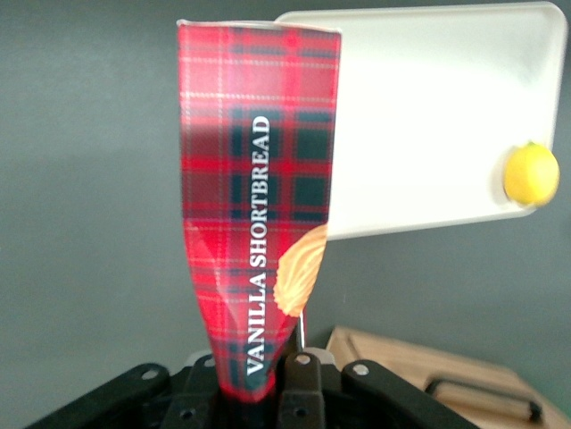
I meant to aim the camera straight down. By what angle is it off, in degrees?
17
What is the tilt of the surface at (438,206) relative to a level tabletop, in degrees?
3
